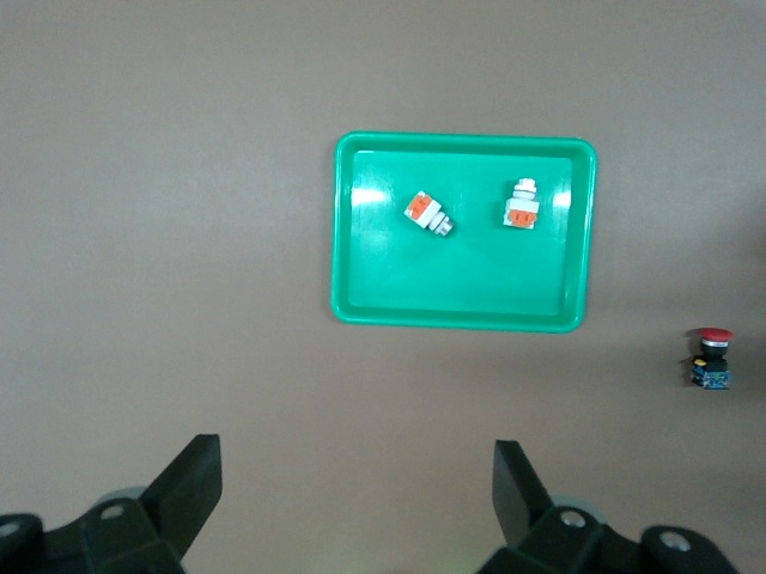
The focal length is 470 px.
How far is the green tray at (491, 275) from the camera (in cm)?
61.2
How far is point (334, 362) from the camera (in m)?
0.66
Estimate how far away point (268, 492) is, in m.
0.69
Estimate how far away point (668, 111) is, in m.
0.60
